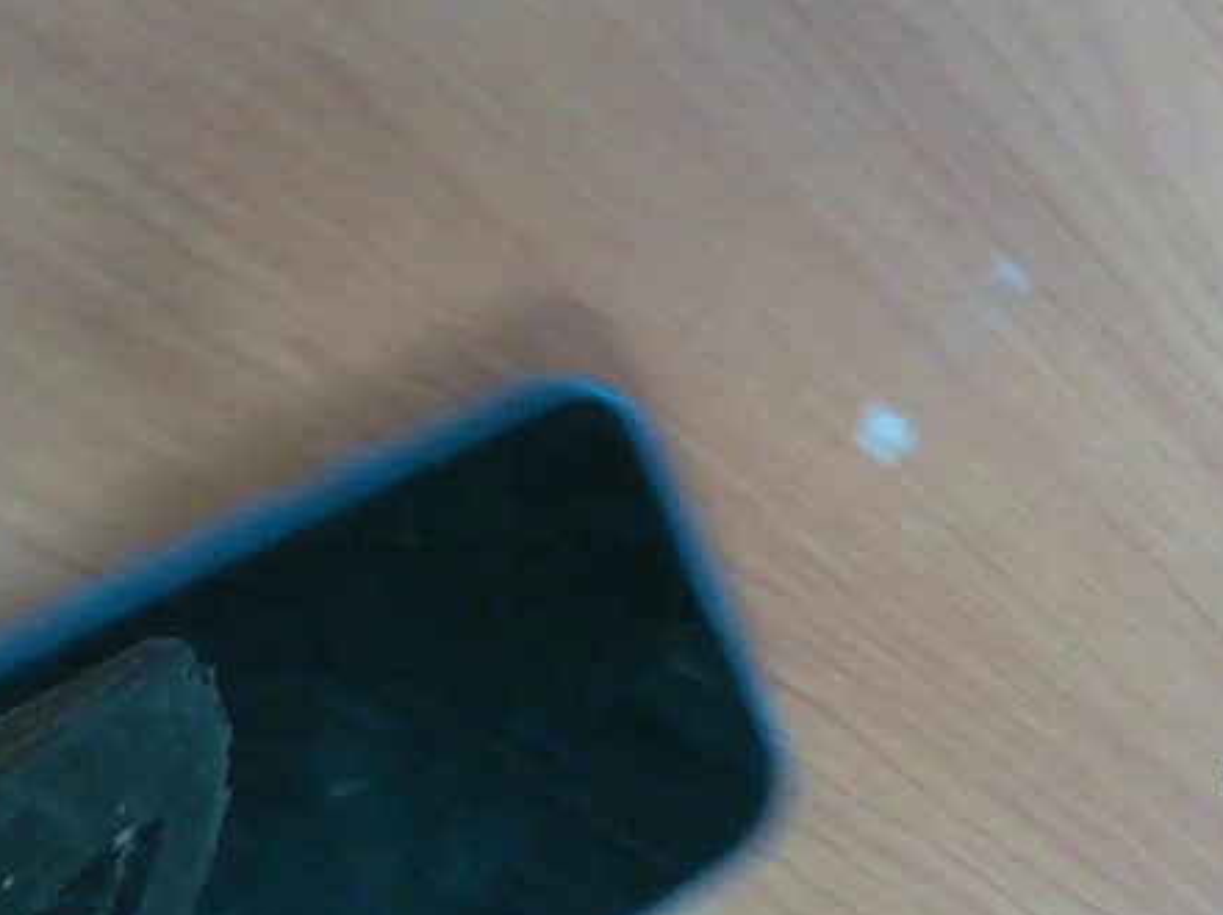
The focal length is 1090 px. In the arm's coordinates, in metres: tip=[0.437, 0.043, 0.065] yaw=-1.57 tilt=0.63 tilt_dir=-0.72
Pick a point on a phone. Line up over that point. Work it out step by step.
Phone: at (467, 641)
Going straight down, the gripper lands at: (551, 584)
Gap right in the image ≈ -0.011 m
Gap up in the image ≈ -0.007 m
Image right, in the arm's axes = (cos(yaw), sin(yaw)) = (cos(-1.57), sin(-1.57)) = (0.001, -1.000)
Image up, in the arm's axes = (-sin(yaw), cos(yaw)) = (1.000, 0.001)
Move = gap right × image right + gap up × image up = -0.011 × (0.001, -1.000) + (-0.007) × (1.000, 0.001) = (-0.007, 0.011) m
Goal = tip + move = (0.437, 0.043) + (-0.007, 0.011) = (0.430, 0.054) m
Length of the move = √((-0.007)² + 0.011²) = 0.013 m
Lined up before the move (within 0.02 m)? 0.013 < 0.02, so yes
